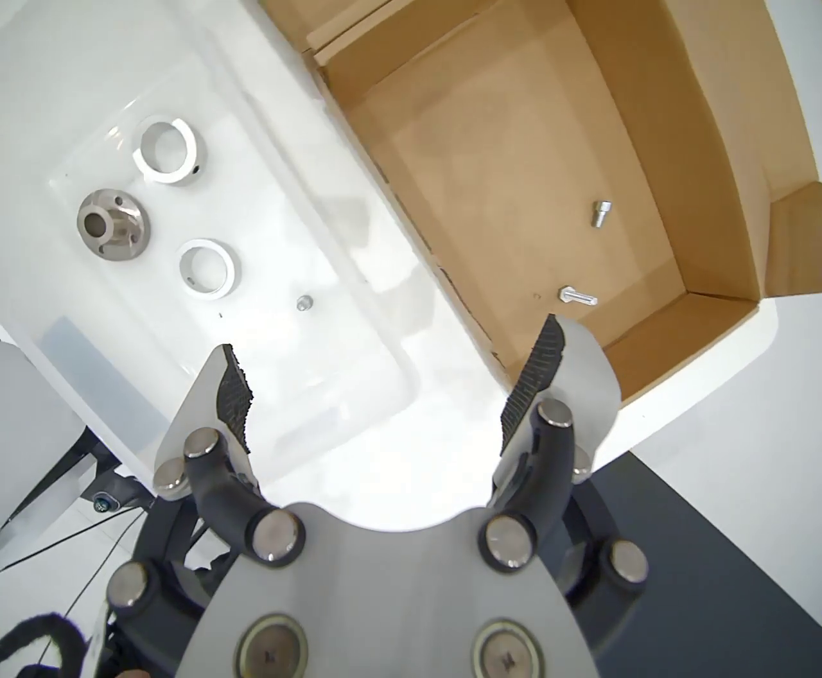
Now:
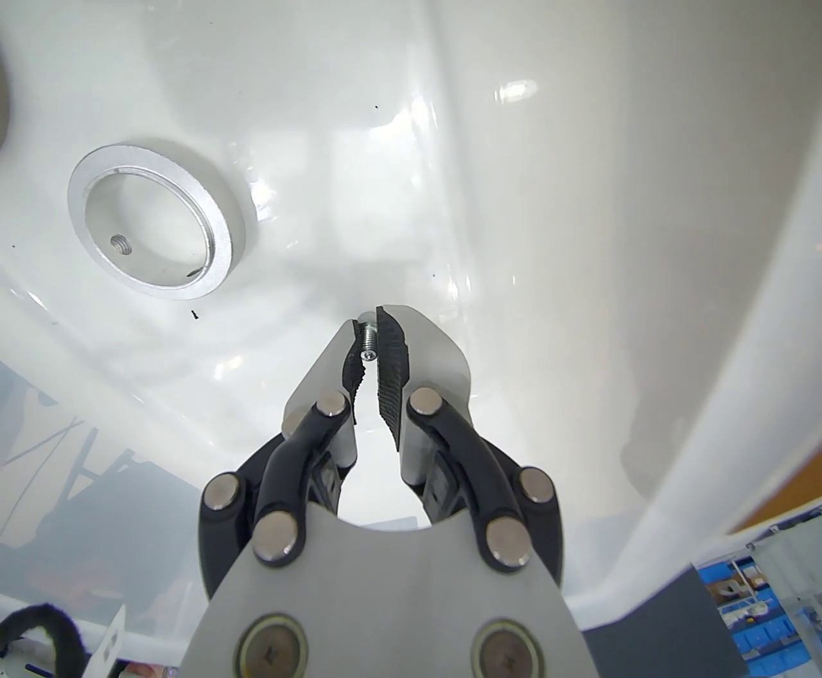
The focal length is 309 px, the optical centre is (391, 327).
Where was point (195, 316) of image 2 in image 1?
[220, 316]
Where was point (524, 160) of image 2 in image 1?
[346, 214]
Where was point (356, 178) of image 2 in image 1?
[282, 236]
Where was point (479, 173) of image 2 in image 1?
[330, 223]
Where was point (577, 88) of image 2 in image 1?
[354, 185]
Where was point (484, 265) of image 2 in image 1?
[349, 262]
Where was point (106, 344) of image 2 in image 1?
[178, 341]
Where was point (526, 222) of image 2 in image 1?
[359, 238]
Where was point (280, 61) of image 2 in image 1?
[249, 203]
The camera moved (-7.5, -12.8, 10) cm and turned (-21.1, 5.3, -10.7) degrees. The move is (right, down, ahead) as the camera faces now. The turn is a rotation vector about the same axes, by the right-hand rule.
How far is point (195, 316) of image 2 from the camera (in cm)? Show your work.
Same point in image 1: (220, 316)
Lens distortion: small
Without the rotation = (220, 316) rotated by (21.1, -5.3, 10.7) degrees = (176, 149)
Shift in y = 149 - 316 = -167 px
Pixels from centre = 149 - 327 = -178 px
Depth = (focal length × move down - pixels from centre × move ahead) / shift = (309 × (-12.8) - (-178) × 10) / (-167) = (-3955.2 - (-1780)) / (-167) = -2175.2 / (-167) = 13.0 cm
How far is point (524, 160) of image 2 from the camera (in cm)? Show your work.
Same point in image 1: (346, 214)
Lens distortion: small
Without the rotation = (346, 214) rotated by (21.1, -5.3, 10.7) degrees = (341, 41)
Shift in x = 341 - 524 = -183 px
Pixels from centre = 341 - 391 = -50 px
Depth = (focal length × move right - pixels from centre × move ahead) / shift = (309 × (-7.5) - (-50) × 10) / (-183) = (-2317.5 - (-500)) / (-183) = -1817.5 / (-183) = 9.9 cm
